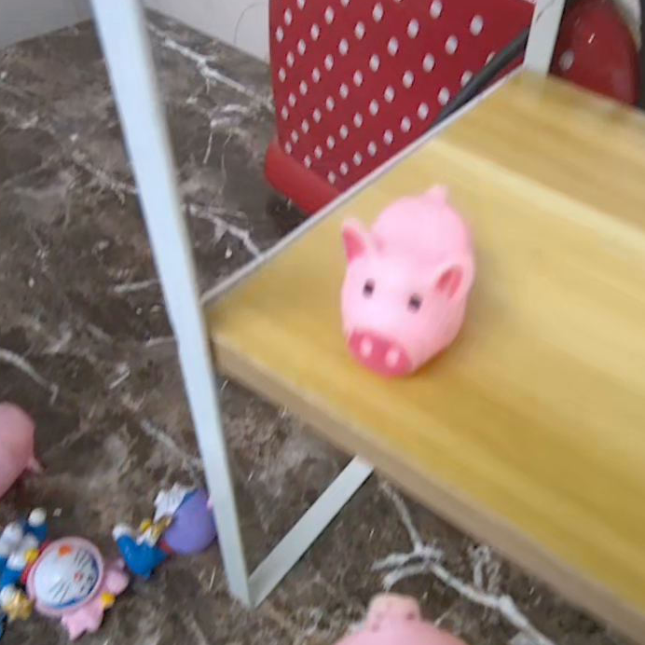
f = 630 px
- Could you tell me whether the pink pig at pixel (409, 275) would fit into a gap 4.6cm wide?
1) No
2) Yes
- 2) Yes
